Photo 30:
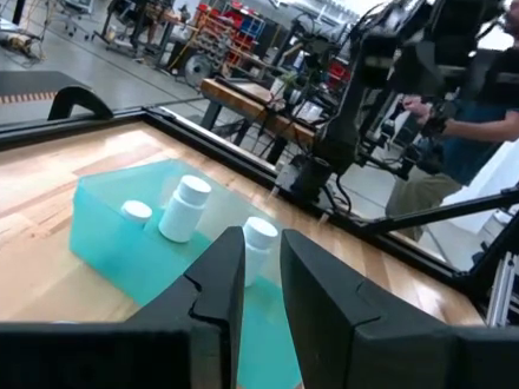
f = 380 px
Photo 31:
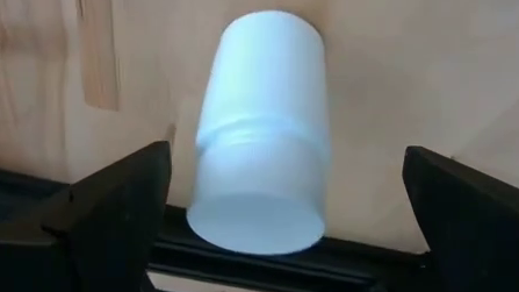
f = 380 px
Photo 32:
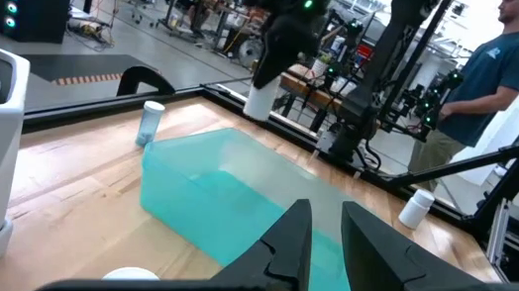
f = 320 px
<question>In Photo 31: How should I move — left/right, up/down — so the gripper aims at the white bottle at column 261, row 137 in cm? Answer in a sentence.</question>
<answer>I'd say 0.9 cm to the left and 1.4 cm up.</answer>
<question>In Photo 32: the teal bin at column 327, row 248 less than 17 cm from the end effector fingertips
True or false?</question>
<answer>false</answer>
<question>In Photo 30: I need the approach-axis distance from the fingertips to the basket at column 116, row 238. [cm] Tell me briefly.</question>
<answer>Roughly 19.6 cm.</answer>
